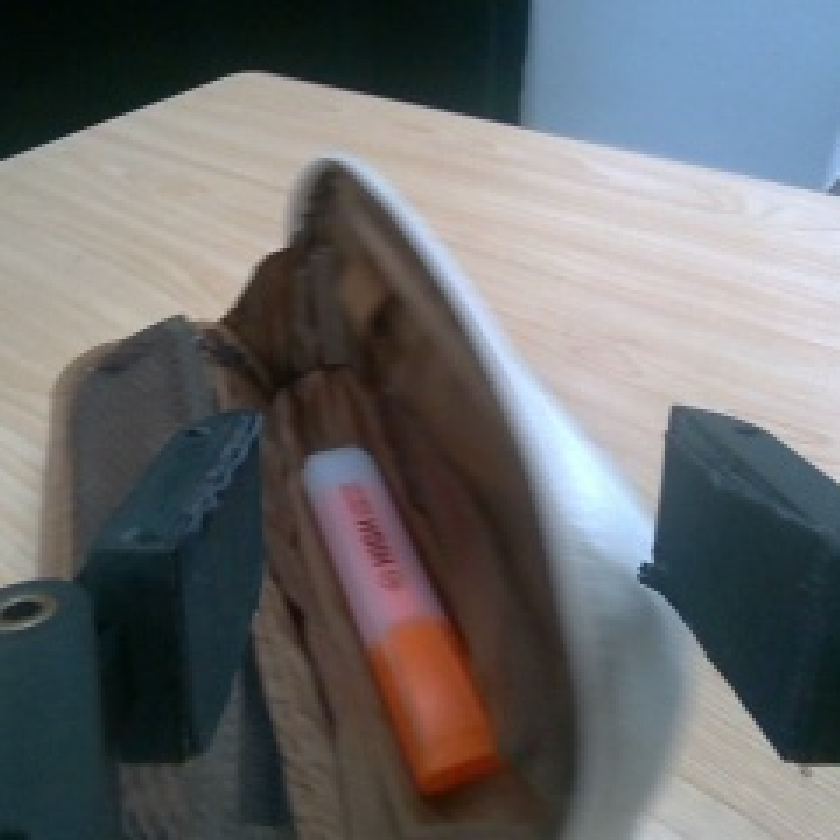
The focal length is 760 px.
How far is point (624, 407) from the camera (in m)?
0.30
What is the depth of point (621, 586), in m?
0.10
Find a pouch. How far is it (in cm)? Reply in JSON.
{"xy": [446, 404], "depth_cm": 17.9}
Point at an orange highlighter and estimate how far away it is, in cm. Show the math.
Location: (418, 656)
Edges: (357, 631), (436, 602)
Apparent span = sqrt((436 - 357)^2 + (631 - 602)^2) = 84 px
Physical span ≈ 2.3 cm
Distance = focal length * physical span / apparent span = 760 * 2.3 / 84 = 20.8 cm
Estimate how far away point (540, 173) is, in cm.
47.6
